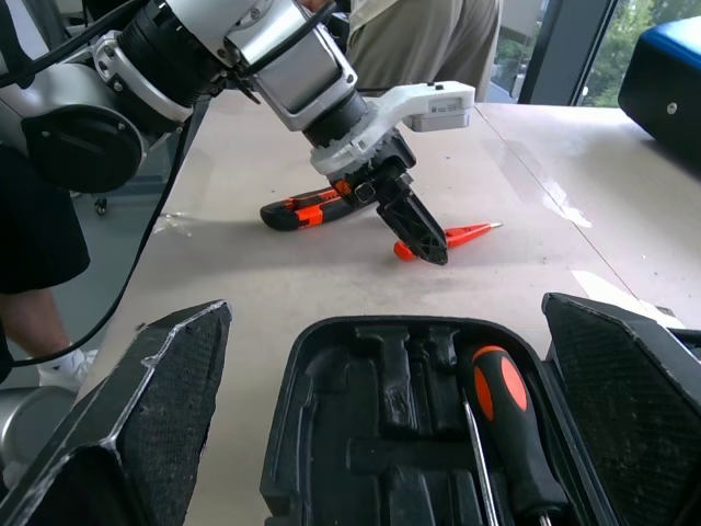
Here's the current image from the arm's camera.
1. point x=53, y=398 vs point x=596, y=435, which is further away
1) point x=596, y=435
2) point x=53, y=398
2
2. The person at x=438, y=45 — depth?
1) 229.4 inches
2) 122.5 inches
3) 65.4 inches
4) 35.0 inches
4
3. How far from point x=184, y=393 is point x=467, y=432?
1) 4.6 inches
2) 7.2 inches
2
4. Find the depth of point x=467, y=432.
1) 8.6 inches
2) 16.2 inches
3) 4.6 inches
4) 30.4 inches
1
